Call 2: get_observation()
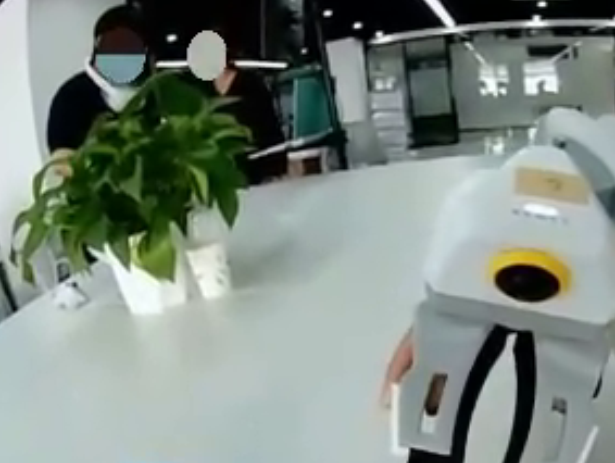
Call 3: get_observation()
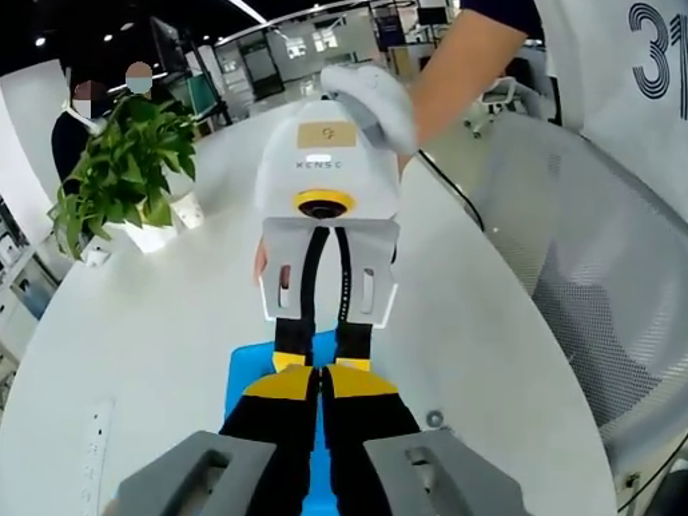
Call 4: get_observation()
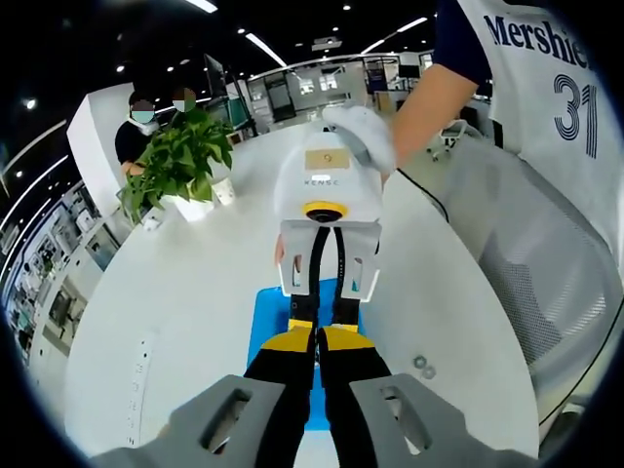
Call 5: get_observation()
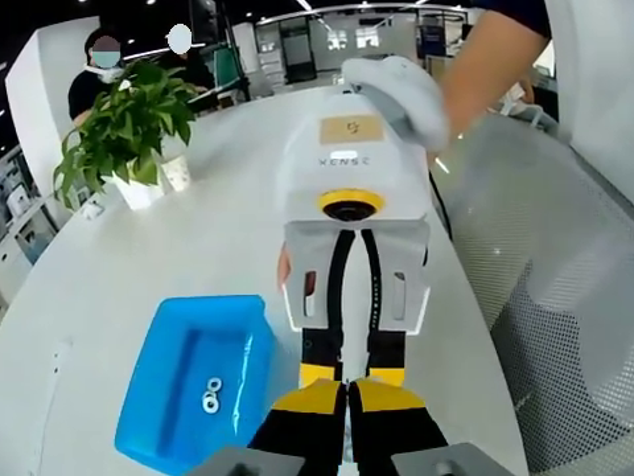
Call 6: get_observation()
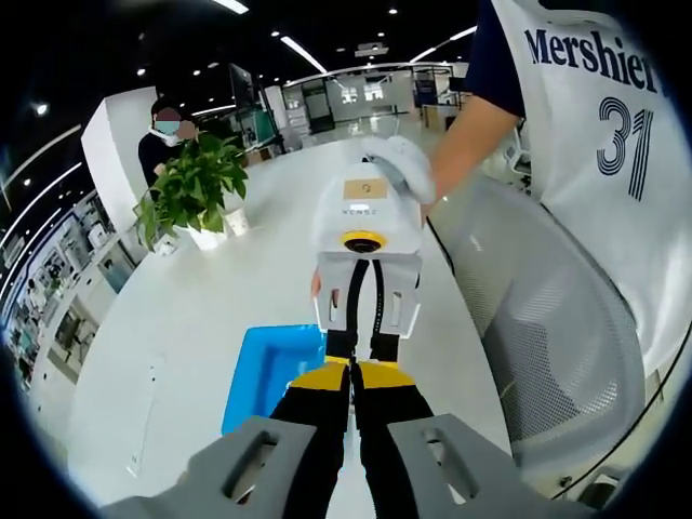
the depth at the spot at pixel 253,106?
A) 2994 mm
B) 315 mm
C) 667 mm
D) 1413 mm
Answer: D
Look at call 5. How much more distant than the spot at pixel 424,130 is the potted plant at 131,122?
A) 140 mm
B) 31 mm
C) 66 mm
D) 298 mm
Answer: D
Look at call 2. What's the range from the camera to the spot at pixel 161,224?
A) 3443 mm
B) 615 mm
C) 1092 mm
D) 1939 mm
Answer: B
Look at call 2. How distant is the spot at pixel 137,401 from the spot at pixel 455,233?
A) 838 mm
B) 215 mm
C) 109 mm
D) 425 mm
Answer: D
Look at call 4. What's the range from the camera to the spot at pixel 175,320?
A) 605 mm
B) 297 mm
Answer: B
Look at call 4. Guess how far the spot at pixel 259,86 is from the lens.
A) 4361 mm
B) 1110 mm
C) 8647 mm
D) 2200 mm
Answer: A
